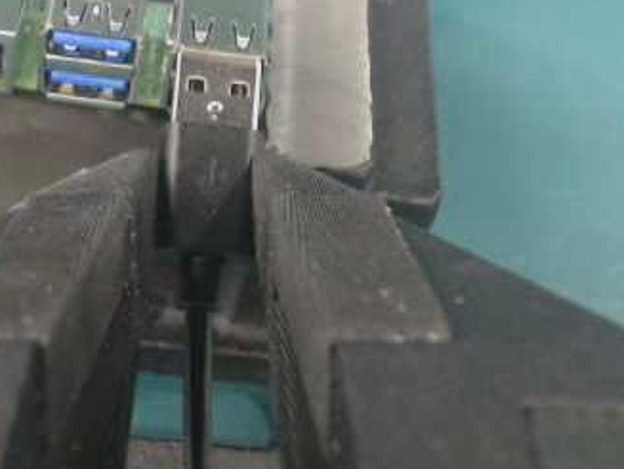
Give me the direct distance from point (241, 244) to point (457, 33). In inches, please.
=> 5.6 in.
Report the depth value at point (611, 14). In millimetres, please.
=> 309 mm.
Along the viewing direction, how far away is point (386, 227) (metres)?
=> 0.117 m.
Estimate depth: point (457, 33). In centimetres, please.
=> 29.4 cm.
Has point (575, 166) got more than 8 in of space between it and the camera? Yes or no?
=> Yes.
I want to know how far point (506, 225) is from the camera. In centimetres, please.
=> 25.8 cm.
